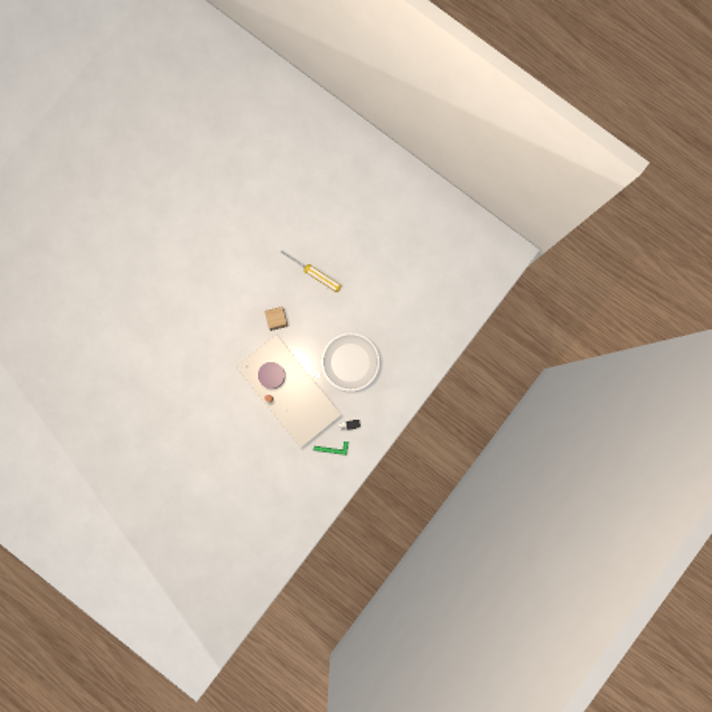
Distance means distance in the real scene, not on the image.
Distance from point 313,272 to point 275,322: 4.7 in
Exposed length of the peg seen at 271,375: 0.9 in
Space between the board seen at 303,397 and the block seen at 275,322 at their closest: 0.4 in
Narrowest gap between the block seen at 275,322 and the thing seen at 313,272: 3.1 in
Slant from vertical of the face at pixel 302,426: 90°
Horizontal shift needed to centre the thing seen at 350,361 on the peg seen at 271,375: 5.8 in
